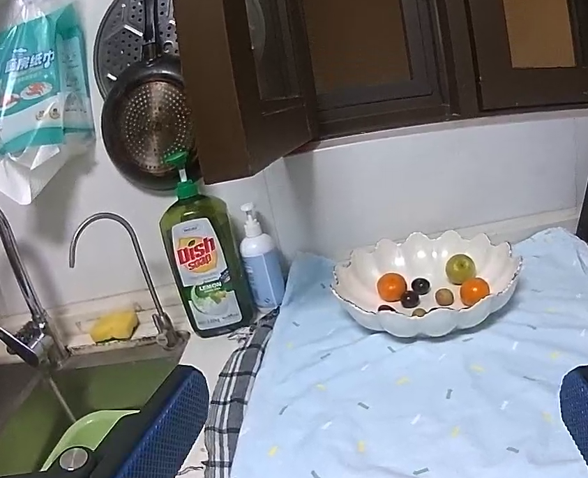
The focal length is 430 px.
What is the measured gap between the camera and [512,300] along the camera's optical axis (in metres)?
0.57

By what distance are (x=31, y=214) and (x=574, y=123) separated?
1089 millimetres

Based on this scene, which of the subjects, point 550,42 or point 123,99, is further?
point 550,42

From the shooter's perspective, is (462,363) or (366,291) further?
(366,291)

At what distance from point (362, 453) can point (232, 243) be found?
0.39m

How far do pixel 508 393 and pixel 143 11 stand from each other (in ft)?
2.56

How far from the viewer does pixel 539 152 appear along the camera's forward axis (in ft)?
2.28

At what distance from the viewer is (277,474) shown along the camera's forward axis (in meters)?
0.38

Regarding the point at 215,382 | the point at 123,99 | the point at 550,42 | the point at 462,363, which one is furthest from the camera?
the point at 550,42

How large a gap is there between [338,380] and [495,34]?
67.8cm

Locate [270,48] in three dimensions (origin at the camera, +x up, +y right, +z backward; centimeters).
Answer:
(29.6, -4.6, -62.8)

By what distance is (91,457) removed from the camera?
77 millimetres

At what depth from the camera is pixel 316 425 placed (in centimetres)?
43.7

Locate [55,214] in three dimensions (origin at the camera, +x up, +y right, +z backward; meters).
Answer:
(0.049, -0.480, -0.758)

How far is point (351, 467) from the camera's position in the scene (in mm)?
366

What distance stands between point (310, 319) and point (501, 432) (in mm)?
364

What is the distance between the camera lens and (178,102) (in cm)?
64.1

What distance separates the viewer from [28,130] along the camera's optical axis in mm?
627

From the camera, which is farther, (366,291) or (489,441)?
(366,291)

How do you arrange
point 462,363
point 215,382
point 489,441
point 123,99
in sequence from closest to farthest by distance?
1. point 489,441
2. point 462,363
3. point 215,382
4. point 123,99

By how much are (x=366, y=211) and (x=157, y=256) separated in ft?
1.30

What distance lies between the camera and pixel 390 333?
53.9 centimetres

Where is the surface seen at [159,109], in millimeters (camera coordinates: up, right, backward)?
(203, -223, -645)
